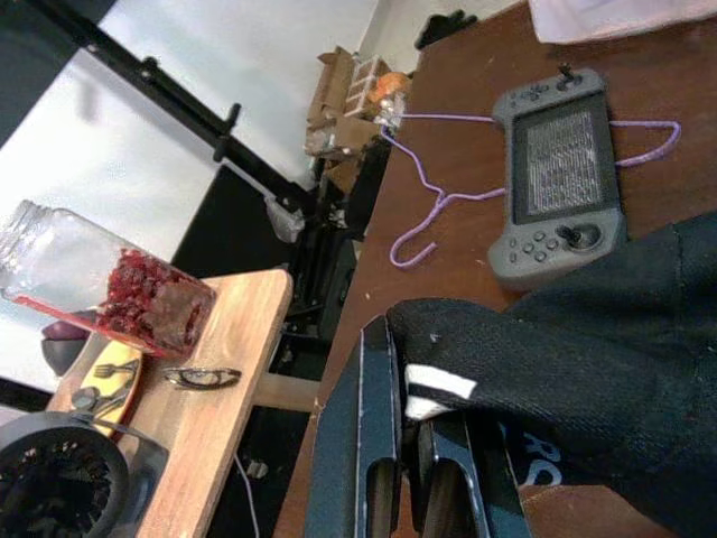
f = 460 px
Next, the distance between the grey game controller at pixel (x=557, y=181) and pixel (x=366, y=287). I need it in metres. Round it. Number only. 0.22
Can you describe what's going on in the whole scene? Your gripper is at a piece of dark fabric with white markings, above a brown table. A purple hanger and a grey handheld game controller lie on the table. To the left is a light wooden surface with a clear jar of something red and a yellow plate, and there are cardboard boxes in the background.
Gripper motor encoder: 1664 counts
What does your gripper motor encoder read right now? 1664 counts
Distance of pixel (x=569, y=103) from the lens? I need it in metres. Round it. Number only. 0.41
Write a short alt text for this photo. A gripper holds dark fabric over a brown table with a hanger and a game controller, beside a wooden surface with a jar and a plate.
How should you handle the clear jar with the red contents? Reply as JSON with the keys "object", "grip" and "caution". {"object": "clear jar with red contents", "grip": "hold it firmly around the body", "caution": "move it slowly and keep it upright, as it may be breakable and could spill"}
